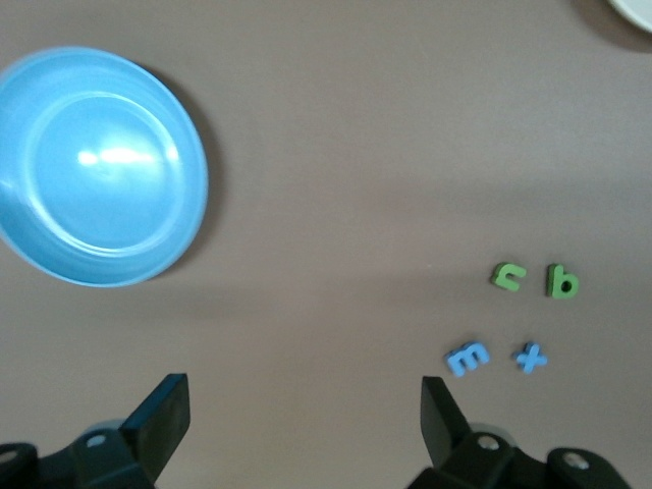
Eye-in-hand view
what depth is point (478,391) at
Answer in centimeters. -> 39.9cm
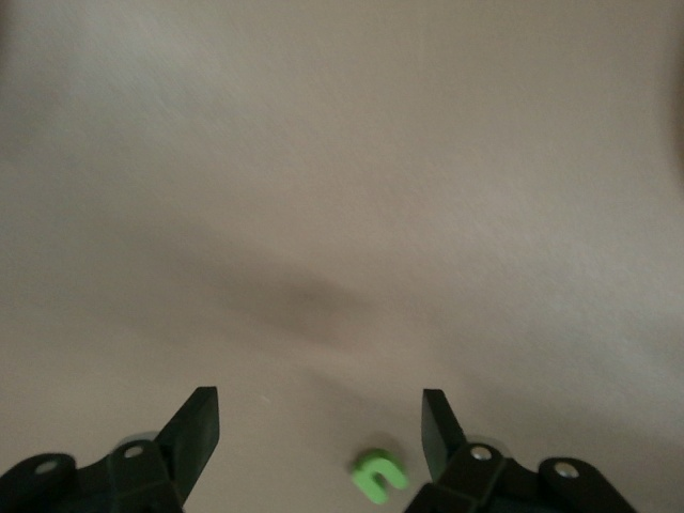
what depth is point (64,150) at
Answer in centimeters. -> 19.5cm
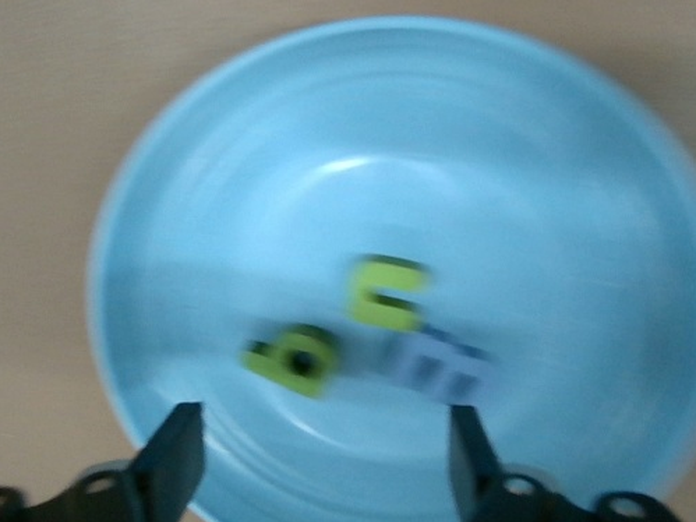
what depth is point (318,263) at
Answer in centimeters. -> 18.7cm
